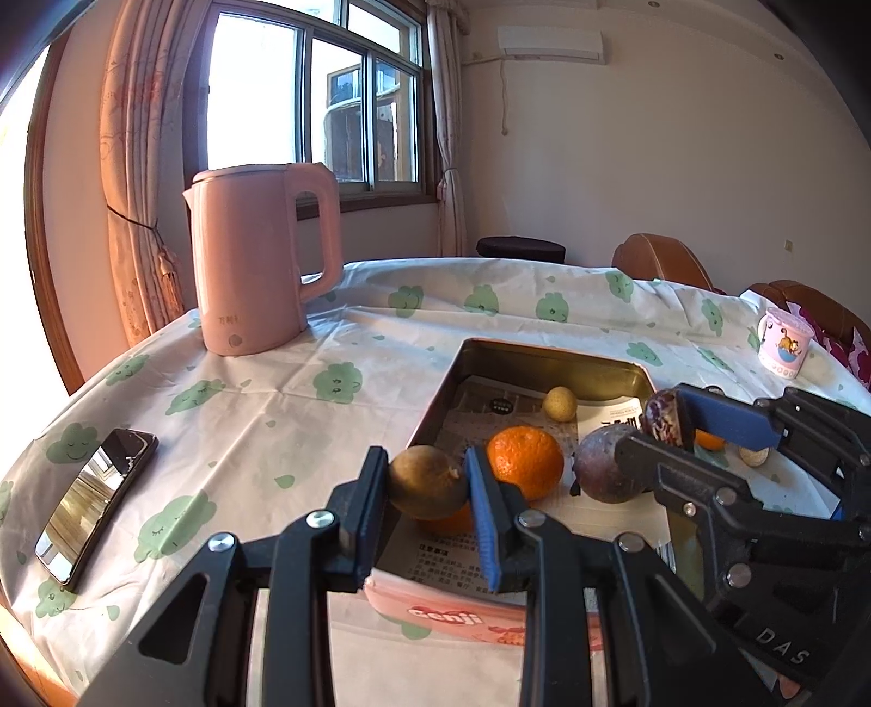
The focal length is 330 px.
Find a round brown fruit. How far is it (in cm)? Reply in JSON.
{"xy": [428, 487], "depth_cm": 10.0}
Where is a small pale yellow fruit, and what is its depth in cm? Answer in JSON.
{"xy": [560, 403], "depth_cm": 22.4}
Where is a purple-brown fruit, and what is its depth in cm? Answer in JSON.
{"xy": [603, 482], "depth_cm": 15.0}
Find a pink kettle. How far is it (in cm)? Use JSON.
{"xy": [252, 293], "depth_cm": 32.0}
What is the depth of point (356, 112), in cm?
139.0
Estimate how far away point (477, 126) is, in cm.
201.7
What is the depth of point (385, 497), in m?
0.102
